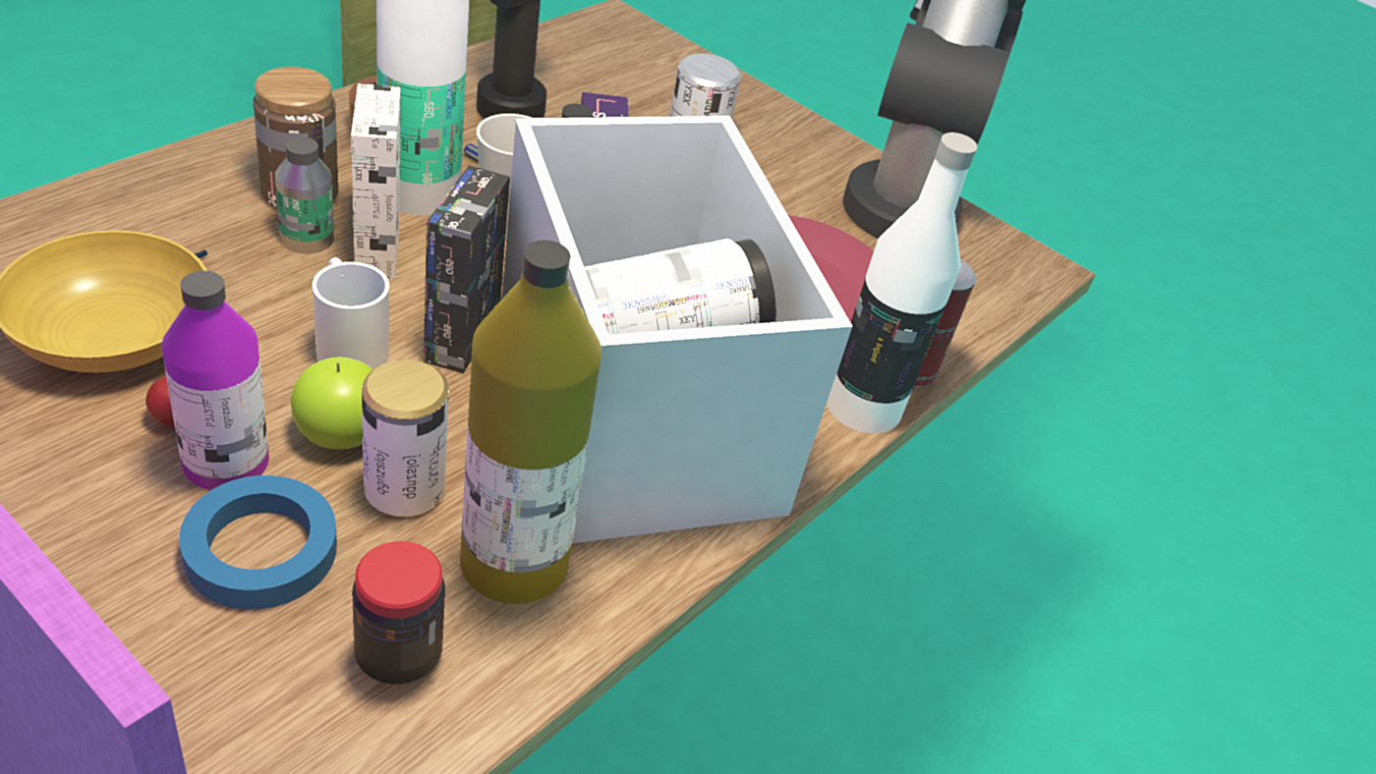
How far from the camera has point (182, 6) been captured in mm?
3178

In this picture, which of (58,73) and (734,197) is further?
(58,73)

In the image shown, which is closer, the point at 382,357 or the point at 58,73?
the point at 382,357

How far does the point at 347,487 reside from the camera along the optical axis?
3.328 feet

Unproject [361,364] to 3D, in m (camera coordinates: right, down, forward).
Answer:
(-0.276, -0.019, 1.027)

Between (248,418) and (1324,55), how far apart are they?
4276 mm

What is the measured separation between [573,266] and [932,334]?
14.15 inches

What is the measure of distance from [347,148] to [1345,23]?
4283 millimetres

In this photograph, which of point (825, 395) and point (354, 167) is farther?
point (354, 167)

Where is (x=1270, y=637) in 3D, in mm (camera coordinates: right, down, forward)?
(1046, 451, 2187)

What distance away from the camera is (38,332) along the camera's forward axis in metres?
1.071

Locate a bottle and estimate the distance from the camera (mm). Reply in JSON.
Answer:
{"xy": [304, 198], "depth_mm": 1182}

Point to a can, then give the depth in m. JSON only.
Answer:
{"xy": [404, 437], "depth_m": 0.934}

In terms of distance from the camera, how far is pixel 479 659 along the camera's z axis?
914 millimetres

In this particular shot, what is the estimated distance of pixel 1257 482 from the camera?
2.492 metres

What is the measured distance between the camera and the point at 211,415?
36.72 inches

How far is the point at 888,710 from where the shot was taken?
6.364 ft

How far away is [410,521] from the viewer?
99.9cm

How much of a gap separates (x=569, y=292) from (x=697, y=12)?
3.039m
